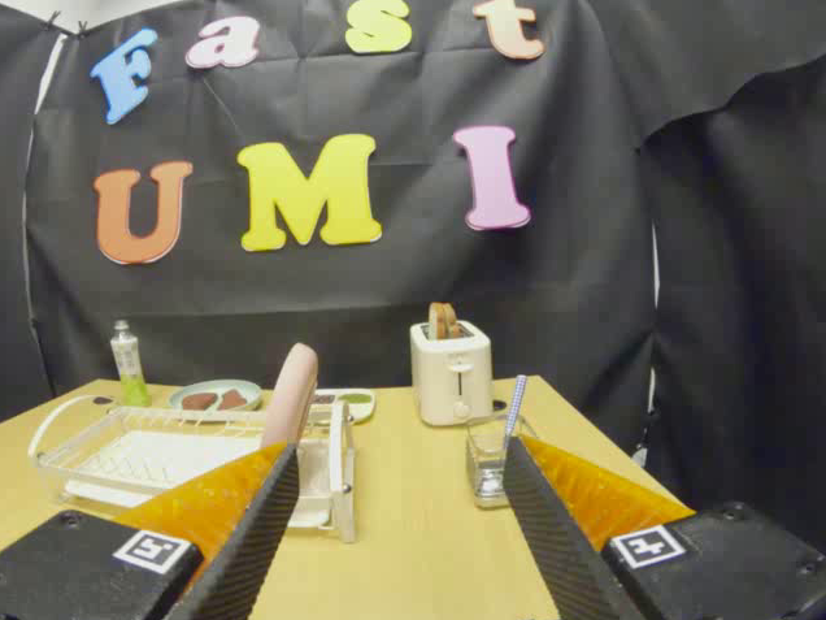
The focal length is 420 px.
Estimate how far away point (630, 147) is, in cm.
100.1
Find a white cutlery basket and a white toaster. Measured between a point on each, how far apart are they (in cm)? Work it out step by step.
White cutlery basket: at (342, 478), depth ≈ 38.5 cm
White toaster: at (450, 376), depth ≈ 67.9 cm
Difference across the image ≈ 15.1 cm
Depth difference = 67.9 - 38.5 = 29.4 cm
Total distance = sqrt(difference across the image^2 + depth difference^2) = sqrt(15.1^2 + 29.4^2) = 33.1 cm
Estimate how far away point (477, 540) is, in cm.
35.2
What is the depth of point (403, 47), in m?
1.010
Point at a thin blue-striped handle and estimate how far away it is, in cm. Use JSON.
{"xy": [516, 404], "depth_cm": 51.3}
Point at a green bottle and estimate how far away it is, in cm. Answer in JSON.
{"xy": [127, 361], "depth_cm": 72.5}
